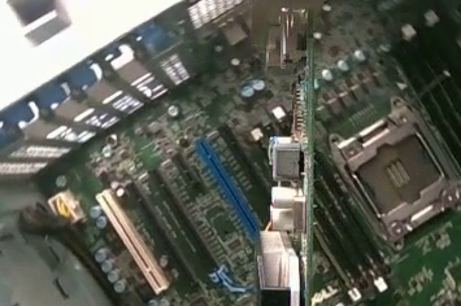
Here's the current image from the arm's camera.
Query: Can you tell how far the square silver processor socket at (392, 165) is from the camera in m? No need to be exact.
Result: about 0.39 m
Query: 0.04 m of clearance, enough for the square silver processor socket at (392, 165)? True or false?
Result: false
